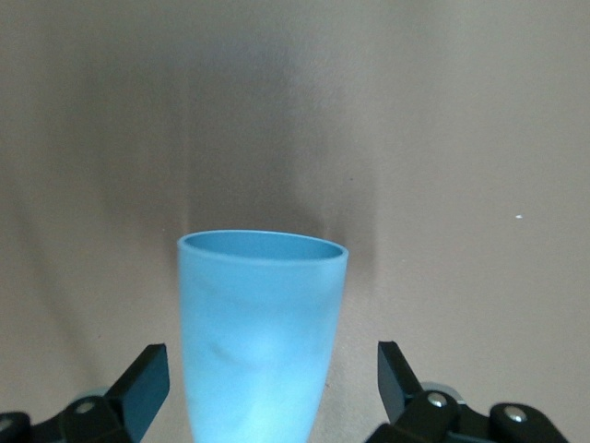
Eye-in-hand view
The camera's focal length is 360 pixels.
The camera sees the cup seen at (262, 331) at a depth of 0.148 m.
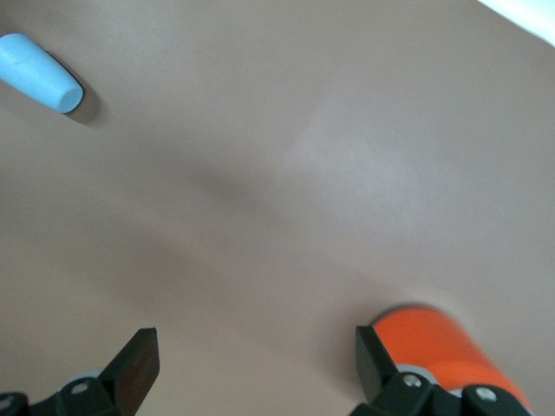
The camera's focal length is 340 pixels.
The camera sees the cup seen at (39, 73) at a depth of 0.482 m.
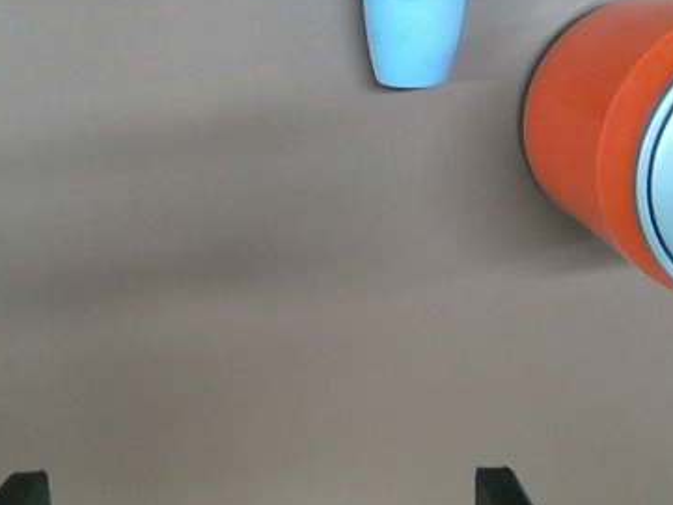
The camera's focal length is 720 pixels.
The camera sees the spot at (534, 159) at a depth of 0.553 m.
